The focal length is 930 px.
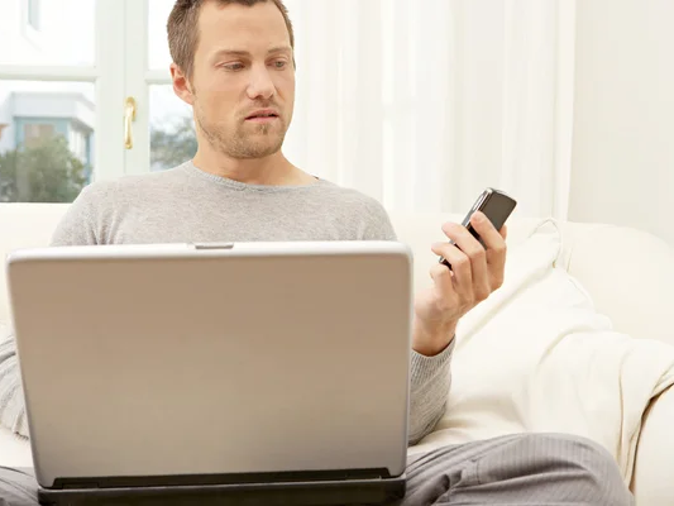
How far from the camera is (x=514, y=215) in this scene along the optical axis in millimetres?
2229

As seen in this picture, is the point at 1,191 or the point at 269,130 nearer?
the point at 269,130

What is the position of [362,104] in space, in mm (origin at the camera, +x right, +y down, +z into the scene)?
(65, -380, 2386)

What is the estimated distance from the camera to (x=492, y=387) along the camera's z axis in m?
1.41

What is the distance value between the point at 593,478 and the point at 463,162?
1.61m

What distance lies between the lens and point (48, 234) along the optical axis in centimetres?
171

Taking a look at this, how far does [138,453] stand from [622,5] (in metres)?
2.01

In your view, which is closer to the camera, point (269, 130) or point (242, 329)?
point (242, 329)

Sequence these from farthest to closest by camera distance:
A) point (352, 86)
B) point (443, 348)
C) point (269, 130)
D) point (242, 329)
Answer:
point (352, 86) → point (269, 130) → point (443, 348) → point (242, 329)

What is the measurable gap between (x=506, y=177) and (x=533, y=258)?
761 millimetres

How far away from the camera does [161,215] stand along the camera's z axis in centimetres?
142

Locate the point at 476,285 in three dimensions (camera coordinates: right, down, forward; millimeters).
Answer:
(163, 38, 1094)

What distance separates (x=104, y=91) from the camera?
2.60 meters

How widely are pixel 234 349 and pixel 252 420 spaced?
0.07 metres

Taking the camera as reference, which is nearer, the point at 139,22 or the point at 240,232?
the point at 240,232

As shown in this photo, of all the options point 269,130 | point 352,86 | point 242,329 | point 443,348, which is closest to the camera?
point 242,329

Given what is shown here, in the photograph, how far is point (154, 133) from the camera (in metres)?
2.67

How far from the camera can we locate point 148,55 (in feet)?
8.57

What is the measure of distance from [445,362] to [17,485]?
56 centimetres

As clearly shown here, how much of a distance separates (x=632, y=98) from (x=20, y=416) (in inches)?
69.1

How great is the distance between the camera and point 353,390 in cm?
82

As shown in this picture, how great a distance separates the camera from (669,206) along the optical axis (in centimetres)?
237

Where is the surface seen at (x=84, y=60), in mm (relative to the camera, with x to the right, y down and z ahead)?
(-709, -541, 2629)
